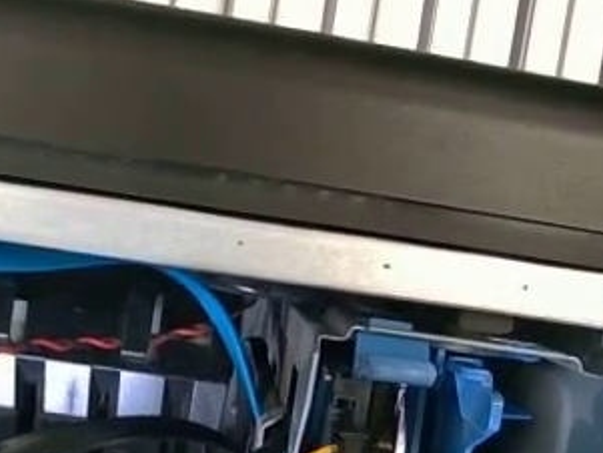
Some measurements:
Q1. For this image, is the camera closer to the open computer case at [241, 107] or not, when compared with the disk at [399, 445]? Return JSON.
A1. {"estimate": true}

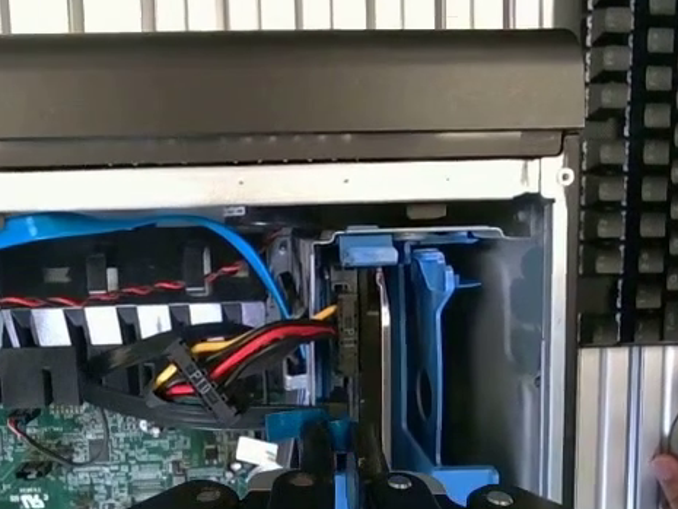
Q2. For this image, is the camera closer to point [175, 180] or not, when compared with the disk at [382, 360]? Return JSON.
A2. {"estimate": true}

